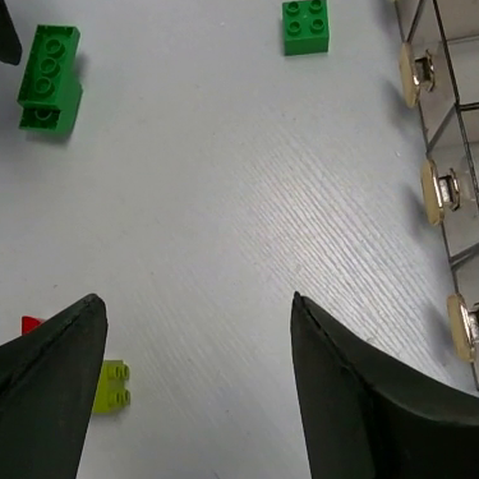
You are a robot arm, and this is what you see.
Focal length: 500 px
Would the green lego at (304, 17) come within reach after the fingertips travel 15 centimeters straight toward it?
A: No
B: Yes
A
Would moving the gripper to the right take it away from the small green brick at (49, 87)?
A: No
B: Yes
B
